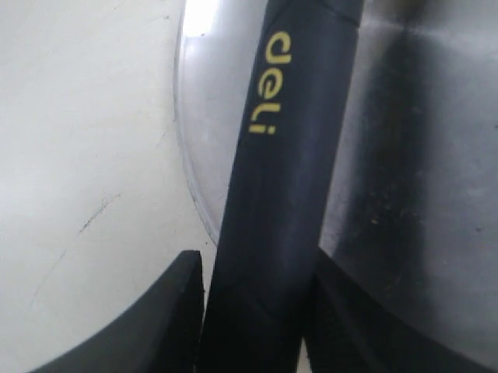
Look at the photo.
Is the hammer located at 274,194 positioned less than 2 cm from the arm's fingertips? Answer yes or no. No.
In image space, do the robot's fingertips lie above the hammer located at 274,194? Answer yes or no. No.
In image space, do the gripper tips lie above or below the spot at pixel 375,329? Above.
